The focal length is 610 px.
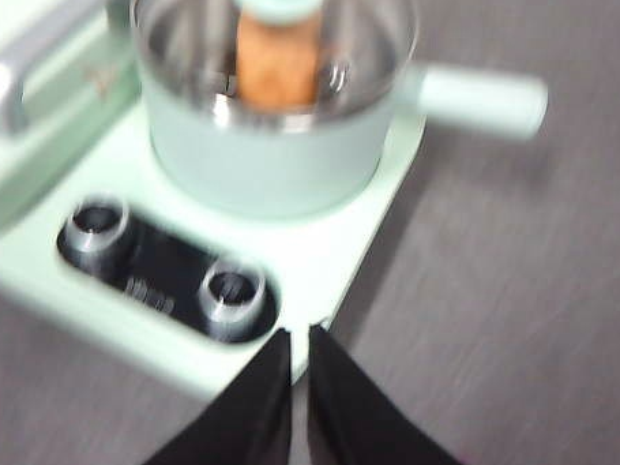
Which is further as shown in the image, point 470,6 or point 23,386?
point 470,6

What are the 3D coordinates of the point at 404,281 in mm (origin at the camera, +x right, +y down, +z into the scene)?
(64, 33, 421)

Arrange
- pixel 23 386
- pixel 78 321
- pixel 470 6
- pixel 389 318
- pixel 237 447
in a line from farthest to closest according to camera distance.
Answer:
1. pixel 470 6
2. pixel 389 318
3. pixel 23 386
4. pixel 78 321
5. pixel 237 447

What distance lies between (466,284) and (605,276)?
0.332ft

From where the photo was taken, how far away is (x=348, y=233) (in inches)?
14.57

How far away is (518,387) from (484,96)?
0.18 m

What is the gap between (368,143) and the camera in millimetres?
350

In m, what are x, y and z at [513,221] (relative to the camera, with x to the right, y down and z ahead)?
(0.150, -0.008, 0.459)

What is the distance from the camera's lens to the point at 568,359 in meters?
0.40

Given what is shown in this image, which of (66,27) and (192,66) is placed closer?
(66,27)

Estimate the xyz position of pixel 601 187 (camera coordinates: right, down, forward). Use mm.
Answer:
(227, -35, 485)

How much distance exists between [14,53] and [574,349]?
378 millimetres

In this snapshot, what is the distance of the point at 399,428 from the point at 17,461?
1.041ft

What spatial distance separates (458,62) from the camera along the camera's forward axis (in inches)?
21.91

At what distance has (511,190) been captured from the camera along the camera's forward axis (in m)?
0.48

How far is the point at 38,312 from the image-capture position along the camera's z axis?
15.09 inches

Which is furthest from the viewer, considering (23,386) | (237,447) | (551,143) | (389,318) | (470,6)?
(470,6)

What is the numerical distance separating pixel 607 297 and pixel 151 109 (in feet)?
1.06

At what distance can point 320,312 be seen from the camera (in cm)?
34.0

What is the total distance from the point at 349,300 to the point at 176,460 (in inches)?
13.21

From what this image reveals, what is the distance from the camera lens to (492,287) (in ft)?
1.40

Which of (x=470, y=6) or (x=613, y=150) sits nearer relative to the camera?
(x=613, y=150)

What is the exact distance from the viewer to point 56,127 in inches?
13.95
